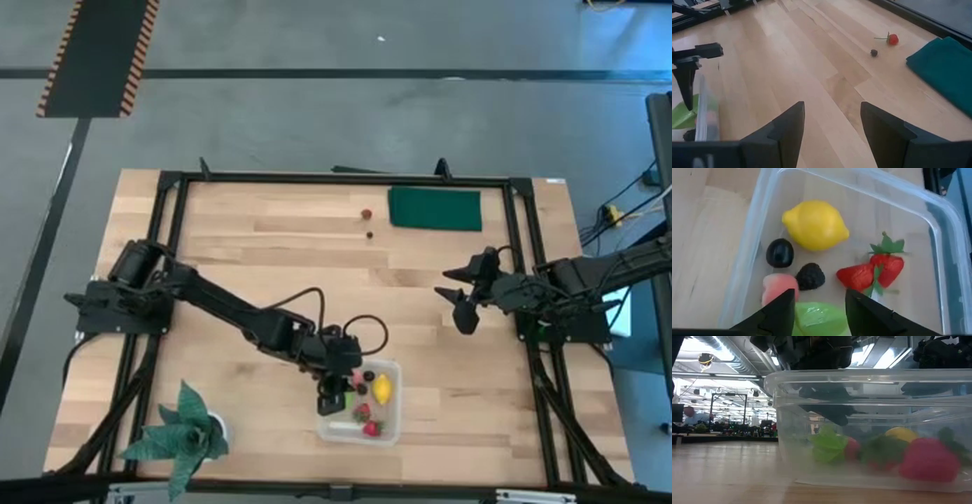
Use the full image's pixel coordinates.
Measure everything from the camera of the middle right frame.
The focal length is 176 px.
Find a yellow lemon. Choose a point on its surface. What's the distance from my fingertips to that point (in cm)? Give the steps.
Where the fingertips would meet: pixel (817, 297), depth ≈ 11.0 cm
Yellow lemon: pixel (816, 224), depth ≈ 14.1 cm
Forward = object depth - fingertip depth = 14.1 - 11.0 = 3.1 cm
Right of the fingertips ≈ 0.2 cm
Down from the fingertips ≈ -5.3 cm
Total distance = √(forward² + right² + down²) = √(3.1² + 0.2² + (-5.3)²) = 6.1 cm
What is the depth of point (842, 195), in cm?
21.1
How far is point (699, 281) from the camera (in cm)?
14.2
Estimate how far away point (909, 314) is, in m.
0.198
